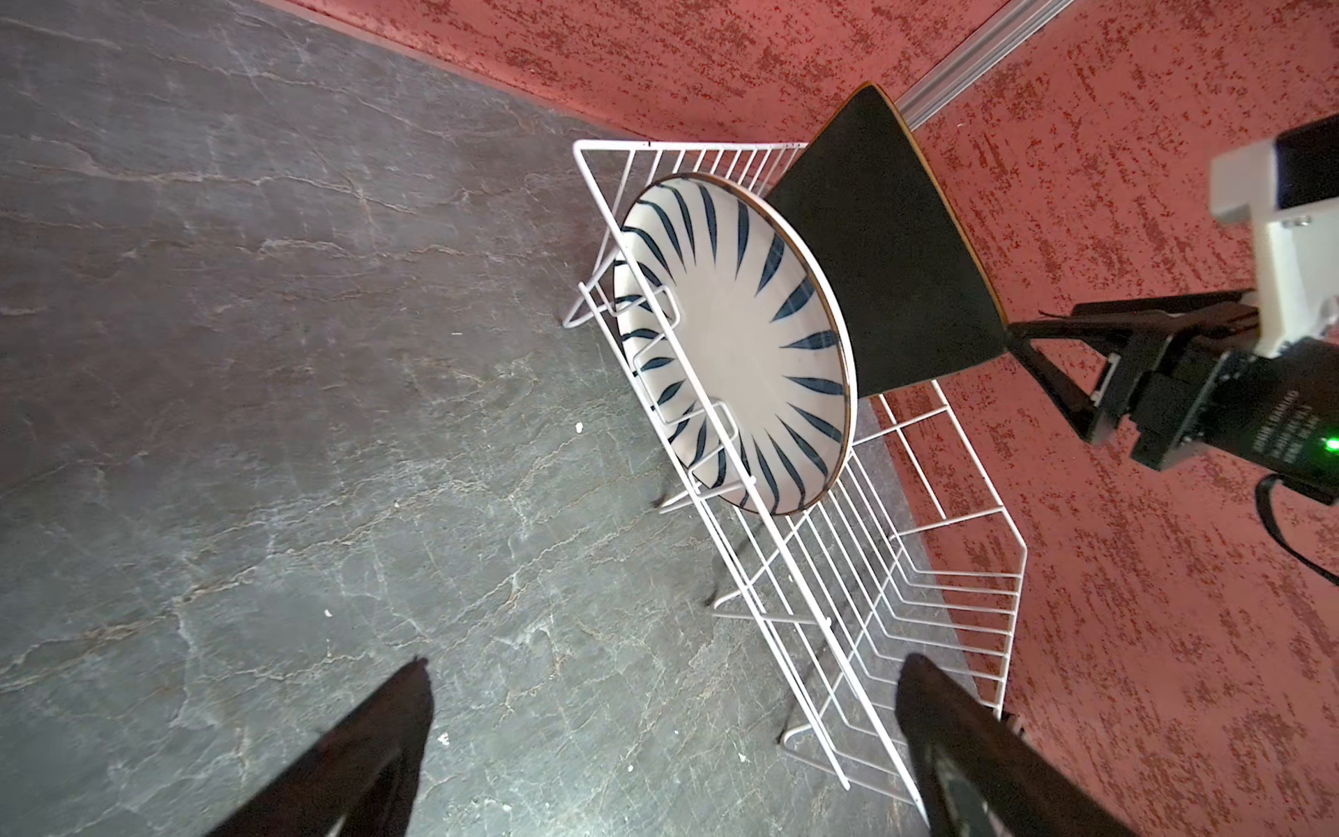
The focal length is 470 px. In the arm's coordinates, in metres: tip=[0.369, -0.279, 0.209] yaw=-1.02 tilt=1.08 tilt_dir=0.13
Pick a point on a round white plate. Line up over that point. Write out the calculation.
Round white plate: at (760, 333)
Where the gripper would land: (420, 681)
Error right in the image ≈ 0.106 m
Error up in the image ≈ 0.155 m
Image right, in the arm's axes = (cos(yaw), sin(yaw)) = (cos(-1.02), sin(-1.02)) = (0.523, -0.852)
Image up, in the arm's axes = (-sin(yaw), cos(yaw)) = (0.852, 0.523)
Move = error right × image right + error up × image up = 0.106 × (0.523, -0.852) + 0.155 × (0.852, 0.523) = (0.187, -0.009) m
Target = tip + move = (0.369, -0.279) + (0.187, -0.009) = (0.556, -0.288) m
Distance to move = √(0.187² + (-0.009)²) = 0.187 m
Lined up before moving (within 0.02 m)? 0.187 ≥ 0.02, so no
